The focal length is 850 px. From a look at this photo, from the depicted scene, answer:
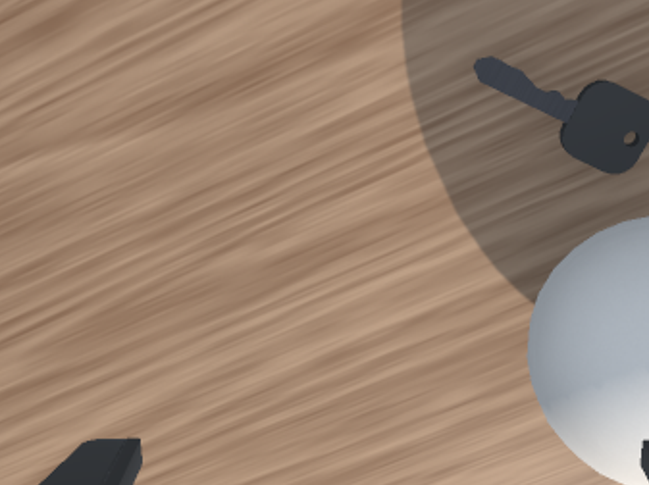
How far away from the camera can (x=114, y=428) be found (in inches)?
10.15

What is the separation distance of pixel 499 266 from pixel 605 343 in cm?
5.7

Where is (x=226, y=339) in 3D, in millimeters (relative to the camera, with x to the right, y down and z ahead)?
(-28, 28, 247)

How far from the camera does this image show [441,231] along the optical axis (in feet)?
0.765

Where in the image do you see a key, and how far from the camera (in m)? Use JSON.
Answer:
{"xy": [584, 116], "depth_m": 0.217}

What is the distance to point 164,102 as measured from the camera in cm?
22.5

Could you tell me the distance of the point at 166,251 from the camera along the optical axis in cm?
23.9

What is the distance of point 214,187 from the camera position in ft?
0.761

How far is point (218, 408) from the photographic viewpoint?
25.4 centimetres

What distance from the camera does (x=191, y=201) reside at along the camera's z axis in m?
0.234

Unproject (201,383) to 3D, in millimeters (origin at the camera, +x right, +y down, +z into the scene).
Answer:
(-36, 41, 252)

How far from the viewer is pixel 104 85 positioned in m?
0.224
